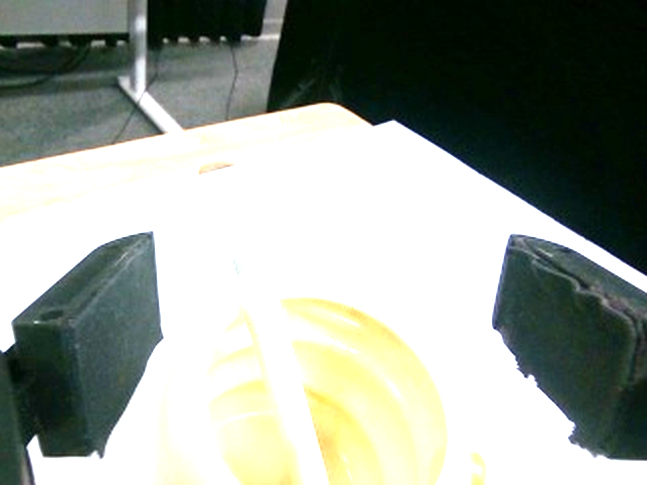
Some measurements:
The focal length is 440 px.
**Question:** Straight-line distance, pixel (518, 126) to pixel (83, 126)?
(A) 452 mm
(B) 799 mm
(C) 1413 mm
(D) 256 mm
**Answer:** (C)

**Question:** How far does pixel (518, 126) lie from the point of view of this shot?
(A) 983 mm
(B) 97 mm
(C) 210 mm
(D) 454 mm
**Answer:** (A)

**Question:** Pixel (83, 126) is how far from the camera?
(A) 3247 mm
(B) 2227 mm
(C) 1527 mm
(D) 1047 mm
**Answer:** (C)

